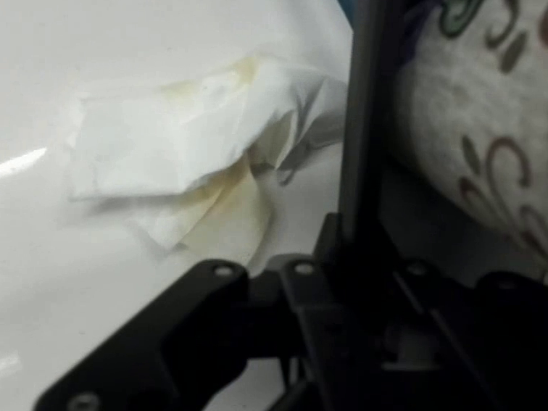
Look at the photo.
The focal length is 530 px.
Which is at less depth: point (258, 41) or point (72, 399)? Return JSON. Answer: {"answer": "point (72, 399)"}
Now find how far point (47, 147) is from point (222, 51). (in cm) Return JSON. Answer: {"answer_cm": 8.6}
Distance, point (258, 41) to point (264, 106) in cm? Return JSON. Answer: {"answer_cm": 4.5}
